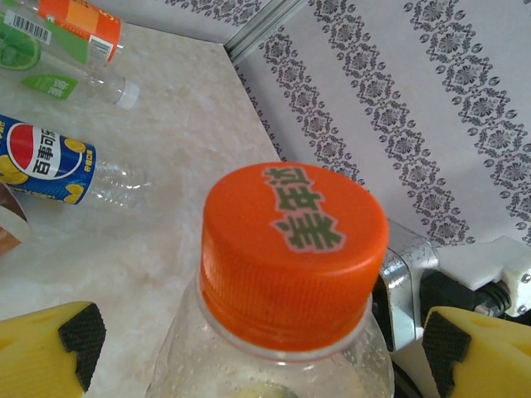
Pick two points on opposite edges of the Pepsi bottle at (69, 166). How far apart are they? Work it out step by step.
Physical size: about 5.3 cm
Edges: (59, 200), (78, 140)
Size in the image = sqrt((78 - 59)^2 + (200 - 140)^2) = 63 px
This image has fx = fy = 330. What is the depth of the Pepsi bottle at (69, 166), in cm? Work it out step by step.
Depth = focal length * physical size / size in the image = 330 * 5.3 / 63 = 27.8 cm
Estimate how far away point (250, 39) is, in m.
0.691
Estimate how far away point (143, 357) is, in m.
0.311
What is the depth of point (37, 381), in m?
0.069
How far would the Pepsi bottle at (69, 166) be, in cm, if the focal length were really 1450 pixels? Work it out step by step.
Depth = focal length * physical size / size in the image = 1450 * 5.3 / 63 = 122.0 cm
